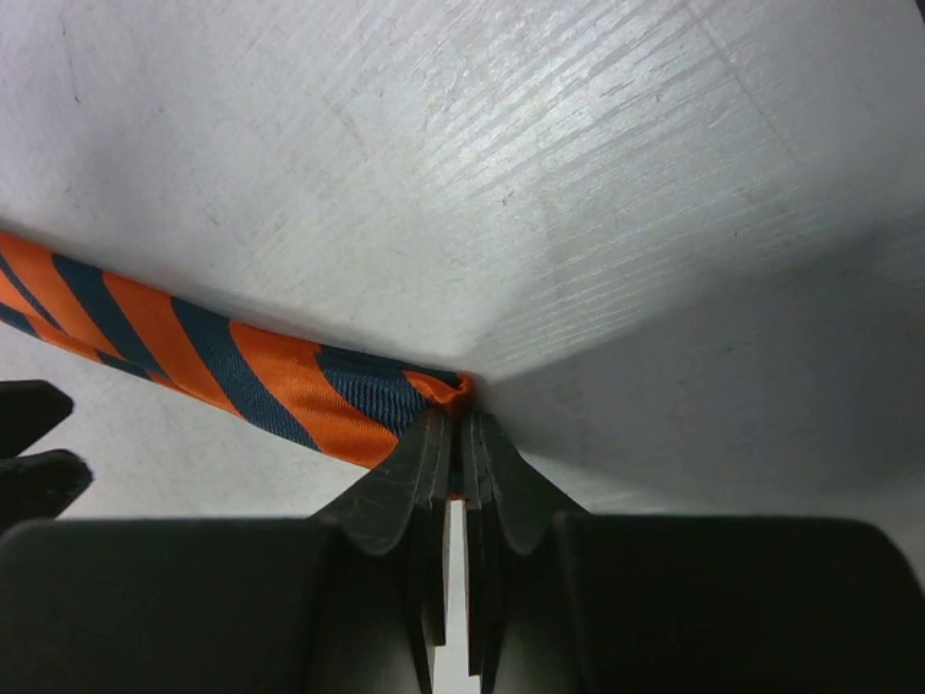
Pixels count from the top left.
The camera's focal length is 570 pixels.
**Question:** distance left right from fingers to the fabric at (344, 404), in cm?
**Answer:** 2.9 cm to the left.

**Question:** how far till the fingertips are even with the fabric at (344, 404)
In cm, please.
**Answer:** 0.7 cm.

